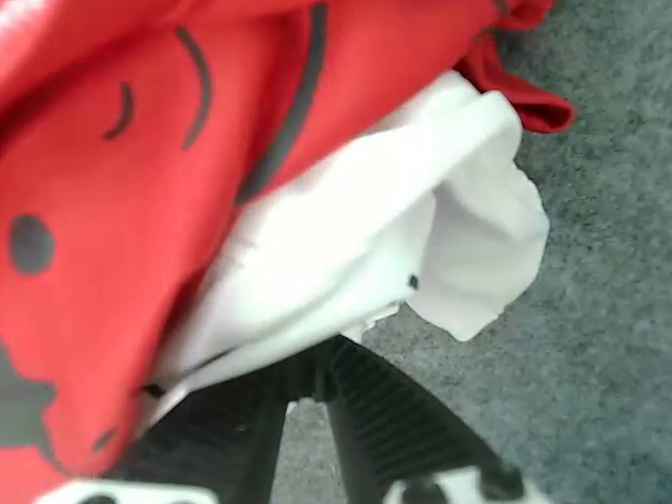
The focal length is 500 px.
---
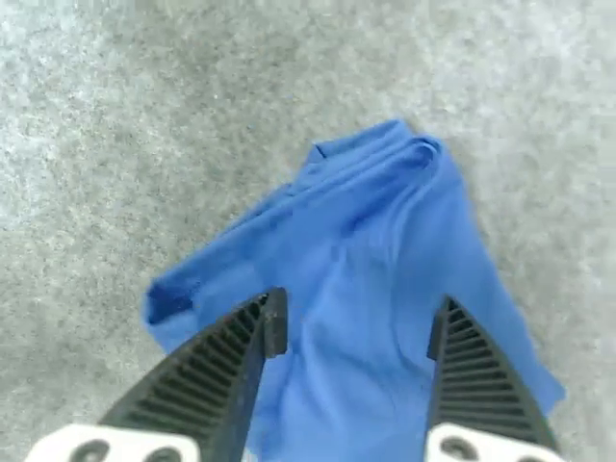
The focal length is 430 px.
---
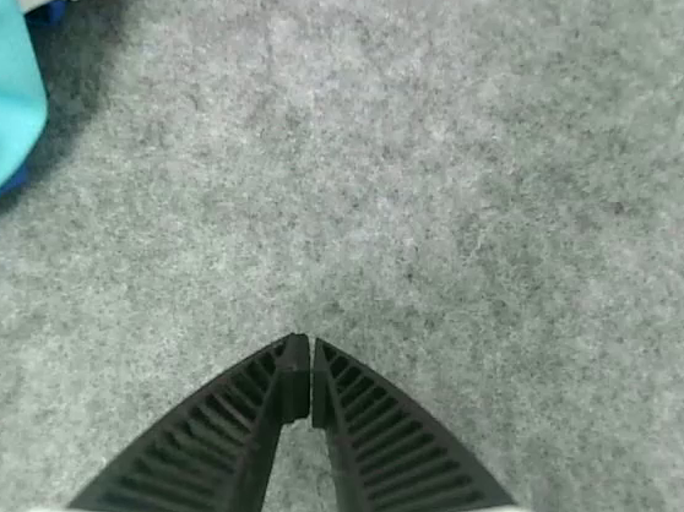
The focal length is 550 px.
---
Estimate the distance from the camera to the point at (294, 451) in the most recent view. About 132 mm.
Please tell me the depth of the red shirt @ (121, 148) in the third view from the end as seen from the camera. Roughly 76 mm.
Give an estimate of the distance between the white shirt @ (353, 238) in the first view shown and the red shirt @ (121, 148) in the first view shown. I'd say 39 mm.
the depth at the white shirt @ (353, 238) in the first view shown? It's about 84 mm away.
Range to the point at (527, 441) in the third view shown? It's roughly 132 mm from the lens.
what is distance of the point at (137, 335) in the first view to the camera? The point at (137, 335) in the first view sits about 73 mm away.
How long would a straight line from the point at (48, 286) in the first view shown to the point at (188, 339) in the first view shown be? roughly 24 mm
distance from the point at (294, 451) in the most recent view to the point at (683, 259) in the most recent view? Straight line: 109 mm.
